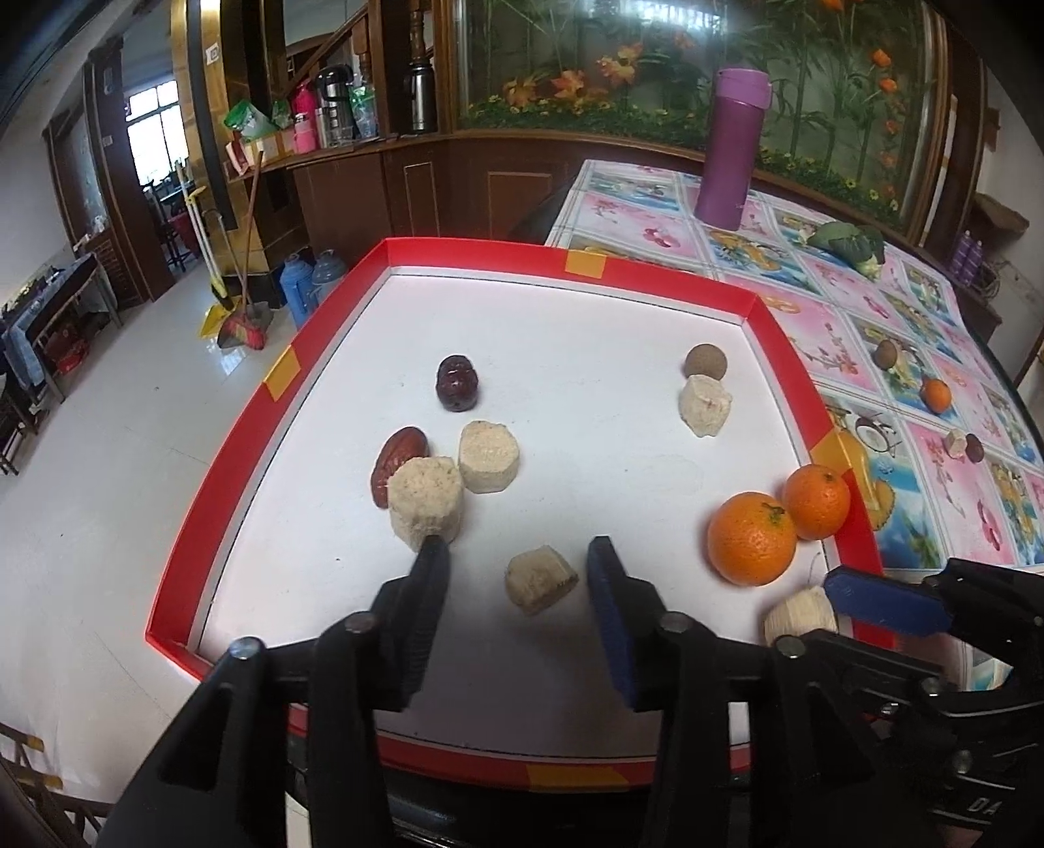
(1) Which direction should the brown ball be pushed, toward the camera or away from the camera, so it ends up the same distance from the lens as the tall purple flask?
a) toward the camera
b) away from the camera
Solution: b
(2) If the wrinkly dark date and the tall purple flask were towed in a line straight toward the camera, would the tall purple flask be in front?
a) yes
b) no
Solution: b
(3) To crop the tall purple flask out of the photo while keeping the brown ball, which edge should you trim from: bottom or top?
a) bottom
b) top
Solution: b
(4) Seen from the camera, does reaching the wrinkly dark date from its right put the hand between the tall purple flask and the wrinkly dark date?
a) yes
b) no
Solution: a
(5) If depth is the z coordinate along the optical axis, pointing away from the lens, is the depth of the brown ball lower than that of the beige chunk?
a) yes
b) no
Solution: b
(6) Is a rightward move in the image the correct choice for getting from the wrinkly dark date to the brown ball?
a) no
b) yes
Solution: b
